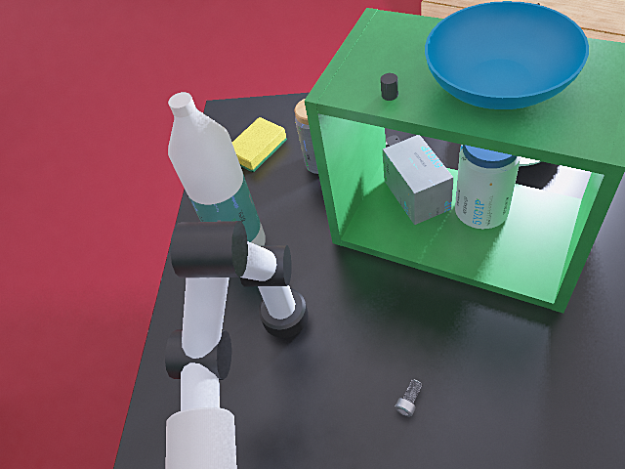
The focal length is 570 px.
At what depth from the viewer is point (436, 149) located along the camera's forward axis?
3.375ft

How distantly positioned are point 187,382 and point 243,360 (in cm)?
23.8

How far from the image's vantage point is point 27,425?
1.566 m

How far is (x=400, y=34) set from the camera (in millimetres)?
748

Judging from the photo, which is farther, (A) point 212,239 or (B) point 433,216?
(B) point 433,216

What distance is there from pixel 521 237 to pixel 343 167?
29.7 centimetres

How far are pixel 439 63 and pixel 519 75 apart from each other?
92mm

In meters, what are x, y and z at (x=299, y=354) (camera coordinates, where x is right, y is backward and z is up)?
(-0.019, -0.827, -0.175)

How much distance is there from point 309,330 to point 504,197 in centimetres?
34.9

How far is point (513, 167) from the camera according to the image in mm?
784

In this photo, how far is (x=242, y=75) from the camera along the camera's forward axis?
93.00 inches

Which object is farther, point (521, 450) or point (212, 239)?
point (521, 450)

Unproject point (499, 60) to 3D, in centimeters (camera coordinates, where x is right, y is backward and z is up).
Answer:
(22.6, -68.4, 21.0)

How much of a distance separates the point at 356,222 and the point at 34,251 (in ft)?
4.739

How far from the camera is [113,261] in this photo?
1870 millimetres

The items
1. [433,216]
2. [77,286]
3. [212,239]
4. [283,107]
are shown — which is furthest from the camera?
[77,286]

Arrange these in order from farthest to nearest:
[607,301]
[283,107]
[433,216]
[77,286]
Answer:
[77,286] > [283,107] > [433,216] > [607,301]

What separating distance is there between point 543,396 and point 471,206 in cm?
28.4

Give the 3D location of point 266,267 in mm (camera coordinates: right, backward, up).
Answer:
(-55, -674, -39)

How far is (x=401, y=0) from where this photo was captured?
8.262 ft

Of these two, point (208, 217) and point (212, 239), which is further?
point (208, 217)

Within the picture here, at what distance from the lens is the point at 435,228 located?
905 mm

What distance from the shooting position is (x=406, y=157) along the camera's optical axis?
898 mm
